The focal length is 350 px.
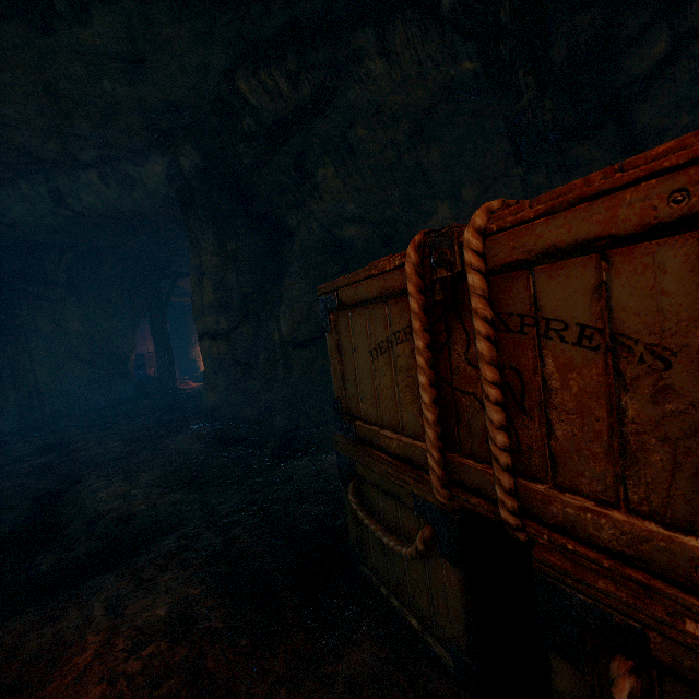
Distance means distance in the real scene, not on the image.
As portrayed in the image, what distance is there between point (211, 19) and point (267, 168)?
2.00 meters

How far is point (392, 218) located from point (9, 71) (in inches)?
213

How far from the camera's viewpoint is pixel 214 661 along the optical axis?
60.4 inches

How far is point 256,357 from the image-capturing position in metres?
6.71

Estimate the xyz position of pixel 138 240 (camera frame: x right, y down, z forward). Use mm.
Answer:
(-5589, -2874, 9242)

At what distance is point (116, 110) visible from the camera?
5.30m

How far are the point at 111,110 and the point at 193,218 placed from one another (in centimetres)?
183

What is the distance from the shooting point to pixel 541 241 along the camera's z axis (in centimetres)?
83

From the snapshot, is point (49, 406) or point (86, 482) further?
point (49, 406)

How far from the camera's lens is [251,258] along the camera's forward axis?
22.6 ft

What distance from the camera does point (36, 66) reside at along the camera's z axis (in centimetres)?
436

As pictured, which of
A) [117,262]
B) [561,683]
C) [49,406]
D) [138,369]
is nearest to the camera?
[561,683]

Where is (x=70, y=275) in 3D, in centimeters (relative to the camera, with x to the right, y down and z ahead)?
(-783, -207, 981)

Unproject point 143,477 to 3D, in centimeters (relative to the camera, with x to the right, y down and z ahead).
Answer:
(-231, 144, 393)

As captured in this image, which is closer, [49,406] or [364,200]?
[364,200]

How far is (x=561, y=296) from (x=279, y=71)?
5.21 meters

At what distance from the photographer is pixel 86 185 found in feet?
22.8

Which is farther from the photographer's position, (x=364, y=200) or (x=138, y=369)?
(x=138, y=369)

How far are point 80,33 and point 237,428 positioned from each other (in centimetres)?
533

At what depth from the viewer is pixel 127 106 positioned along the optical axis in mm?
5211

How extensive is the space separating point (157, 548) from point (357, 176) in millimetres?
5429

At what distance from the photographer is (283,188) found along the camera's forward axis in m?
6.18

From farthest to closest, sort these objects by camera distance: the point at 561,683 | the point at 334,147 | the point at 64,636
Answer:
1. the point at 334,147
2. the point at 64,636
3. the point at 561,683
